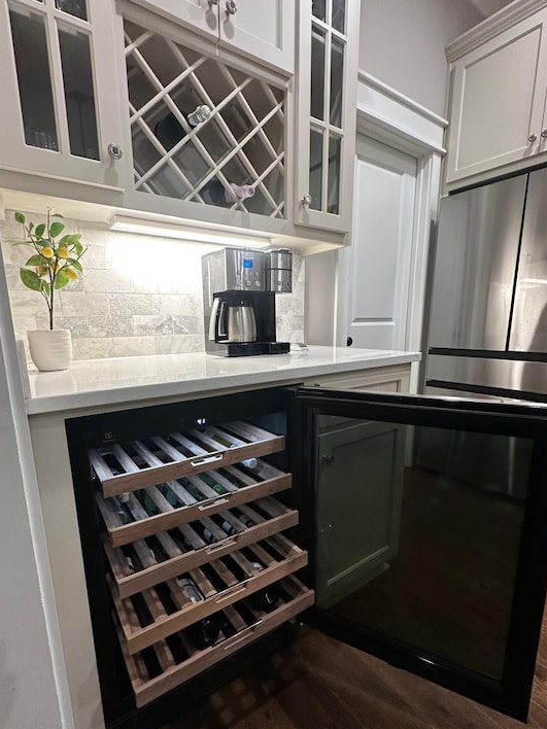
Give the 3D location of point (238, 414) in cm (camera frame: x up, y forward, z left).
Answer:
(-14, 94, 10)

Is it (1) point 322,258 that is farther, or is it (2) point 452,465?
(1) point 322,258

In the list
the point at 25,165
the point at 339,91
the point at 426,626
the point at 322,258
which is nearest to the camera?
the point at 25,165

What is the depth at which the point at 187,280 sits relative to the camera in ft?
4.82

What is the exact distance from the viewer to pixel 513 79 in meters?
2.07

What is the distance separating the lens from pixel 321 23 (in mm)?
1337

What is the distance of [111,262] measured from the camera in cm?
129

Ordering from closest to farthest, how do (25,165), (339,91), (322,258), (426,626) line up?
(25,165) < (426,626) < (339,91) < (322,258)

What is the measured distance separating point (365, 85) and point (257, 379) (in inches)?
67.8

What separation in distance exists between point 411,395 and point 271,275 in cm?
71

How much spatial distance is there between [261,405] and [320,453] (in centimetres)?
27

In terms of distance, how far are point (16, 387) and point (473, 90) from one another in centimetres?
282

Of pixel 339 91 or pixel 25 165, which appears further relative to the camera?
pixel 339 91

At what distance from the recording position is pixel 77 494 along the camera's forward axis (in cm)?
71

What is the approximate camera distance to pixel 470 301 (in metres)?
2.14

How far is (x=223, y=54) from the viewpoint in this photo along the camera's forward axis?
1.13 meters

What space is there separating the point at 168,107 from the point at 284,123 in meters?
0.41

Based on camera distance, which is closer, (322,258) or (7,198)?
(7,198)

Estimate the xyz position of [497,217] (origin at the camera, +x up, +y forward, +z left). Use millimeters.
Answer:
(786, 2036, -1217)

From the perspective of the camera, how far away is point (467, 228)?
214 cm

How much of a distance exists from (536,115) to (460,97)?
487 mm

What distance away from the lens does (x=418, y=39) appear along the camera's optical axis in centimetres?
214

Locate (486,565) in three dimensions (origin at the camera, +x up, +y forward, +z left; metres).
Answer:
(-0.55, 0.92, -0.57)
